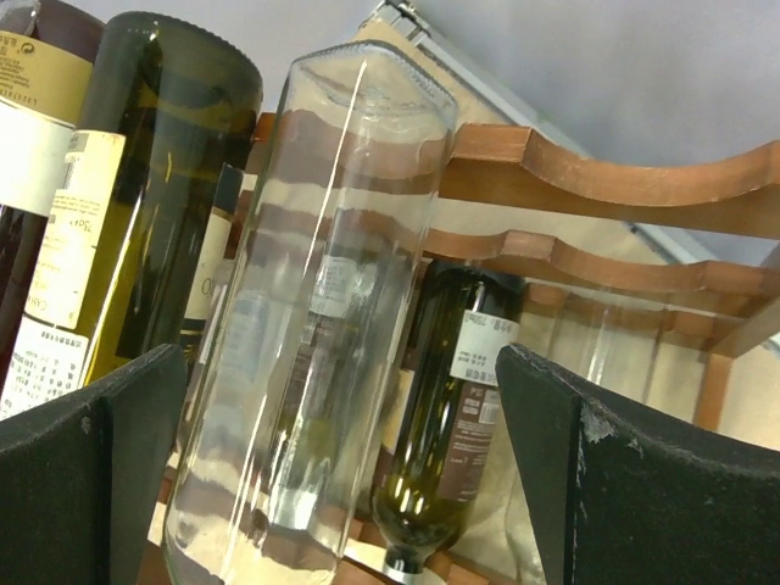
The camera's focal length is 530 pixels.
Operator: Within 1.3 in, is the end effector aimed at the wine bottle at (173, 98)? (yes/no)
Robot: no
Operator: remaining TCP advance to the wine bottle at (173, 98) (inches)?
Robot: approx. 4.5 in
